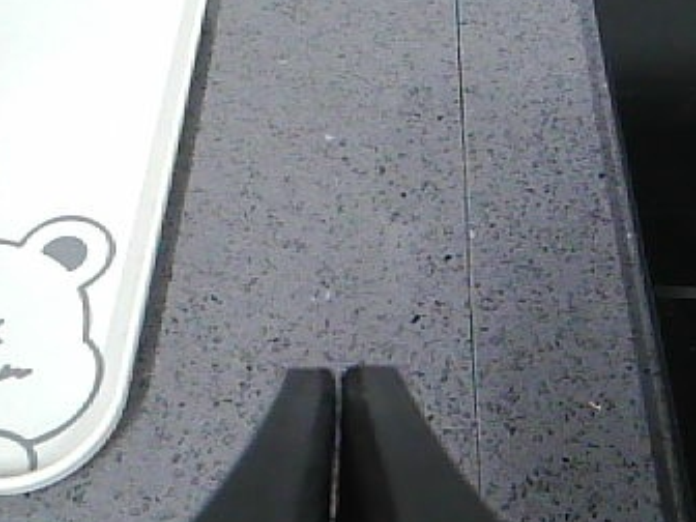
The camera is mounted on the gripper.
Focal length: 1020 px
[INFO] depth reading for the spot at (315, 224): 38.3 cm
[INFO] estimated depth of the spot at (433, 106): 41.9 cm
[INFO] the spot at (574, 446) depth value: 32.8 cm
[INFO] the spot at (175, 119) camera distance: 40.2 cm
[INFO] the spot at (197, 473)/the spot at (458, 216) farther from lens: The spot at (458, 216)
